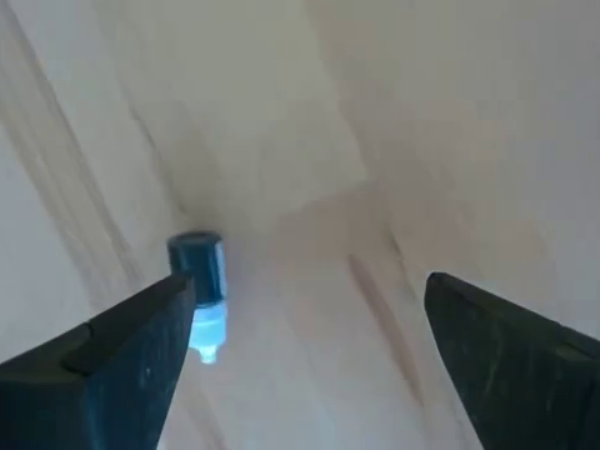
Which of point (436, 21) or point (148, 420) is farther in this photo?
point (436, 21)

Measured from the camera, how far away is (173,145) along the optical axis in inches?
5.66

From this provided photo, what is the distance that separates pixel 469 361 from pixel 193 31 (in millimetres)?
129

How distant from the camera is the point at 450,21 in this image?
13.2 cm

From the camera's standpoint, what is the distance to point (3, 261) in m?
0.156

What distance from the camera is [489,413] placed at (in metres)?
0.084

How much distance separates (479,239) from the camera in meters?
0.146

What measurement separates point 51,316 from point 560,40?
210mm

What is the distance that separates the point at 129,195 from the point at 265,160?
0.053m

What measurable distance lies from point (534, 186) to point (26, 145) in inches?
7.22

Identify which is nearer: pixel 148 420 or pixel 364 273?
pixel 148 420

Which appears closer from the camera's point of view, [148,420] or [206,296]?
[148,420]

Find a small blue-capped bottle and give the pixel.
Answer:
[199, 290]

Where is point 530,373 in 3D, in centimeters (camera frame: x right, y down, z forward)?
(4.0, 2.6, 7.3)

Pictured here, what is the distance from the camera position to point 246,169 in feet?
0.474

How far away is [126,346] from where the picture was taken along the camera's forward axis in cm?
6.3

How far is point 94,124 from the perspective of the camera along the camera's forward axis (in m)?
0.143

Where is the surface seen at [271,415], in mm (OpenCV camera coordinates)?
(-12, 78, 165)
